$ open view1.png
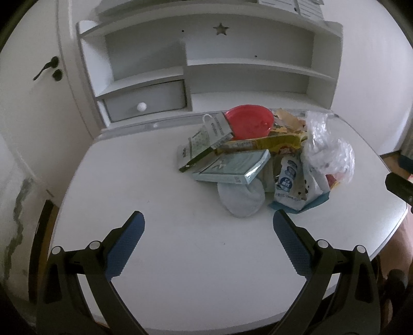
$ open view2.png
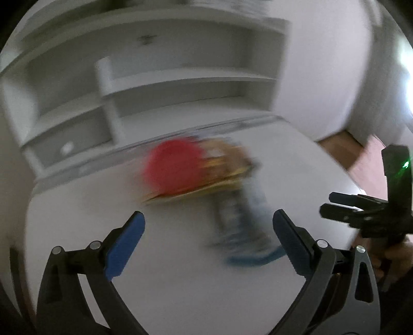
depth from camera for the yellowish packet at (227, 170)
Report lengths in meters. 0.22
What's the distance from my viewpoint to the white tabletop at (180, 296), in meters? 0.14
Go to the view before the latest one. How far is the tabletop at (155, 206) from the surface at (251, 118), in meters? 0.20
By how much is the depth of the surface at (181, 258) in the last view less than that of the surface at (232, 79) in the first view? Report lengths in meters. 0.29
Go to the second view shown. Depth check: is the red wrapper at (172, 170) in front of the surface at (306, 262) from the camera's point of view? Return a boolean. False
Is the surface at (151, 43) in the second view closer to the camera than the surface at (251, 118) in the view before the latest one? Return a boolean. False
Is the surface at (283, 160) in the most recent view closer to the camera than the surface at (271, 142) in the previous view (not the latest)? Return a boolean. False
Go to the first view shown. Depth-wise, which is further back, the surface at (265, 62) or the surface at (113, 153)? surface at (265, 62)
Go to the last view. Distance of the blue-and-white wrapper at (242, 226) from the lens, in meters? 0.19
